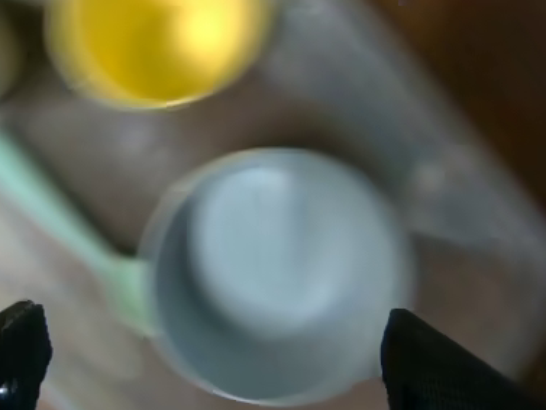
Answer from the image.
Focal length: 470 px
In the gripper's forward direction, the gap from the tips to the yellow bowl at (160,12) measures 8 inches.
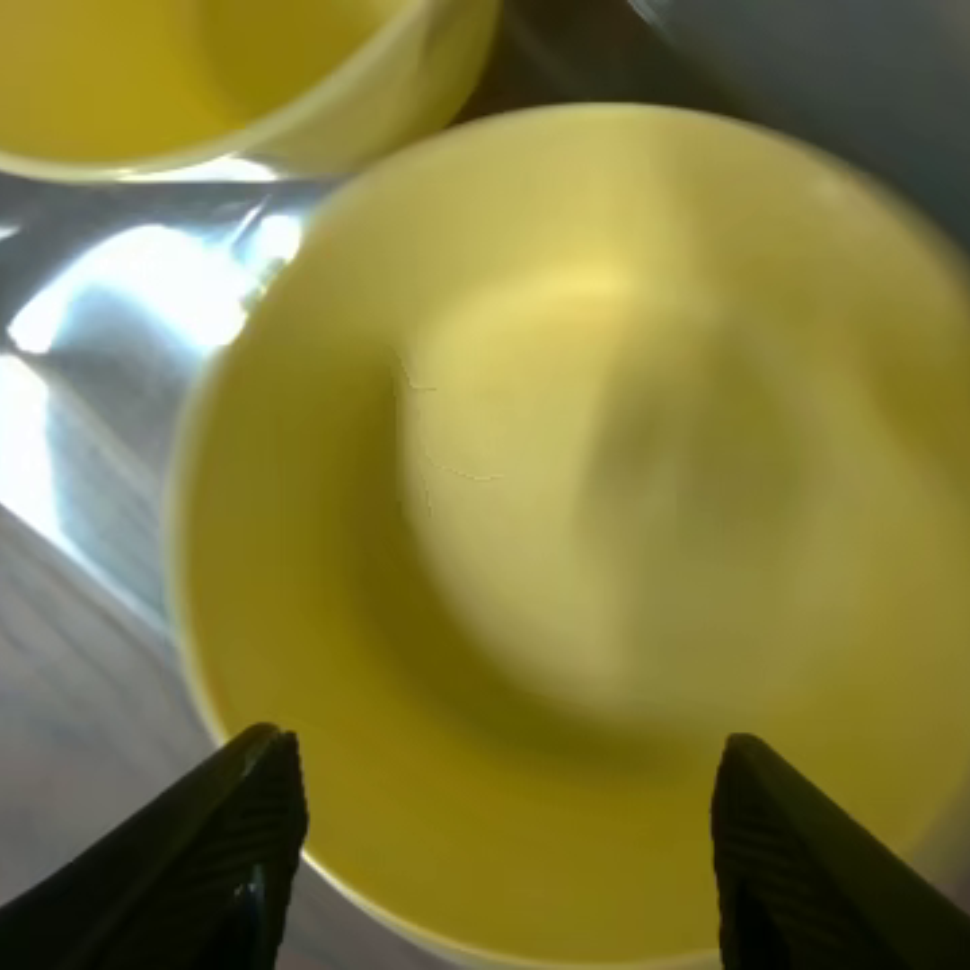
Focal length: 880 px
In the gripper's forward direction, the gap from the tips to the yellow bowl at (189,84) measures 4 inches.
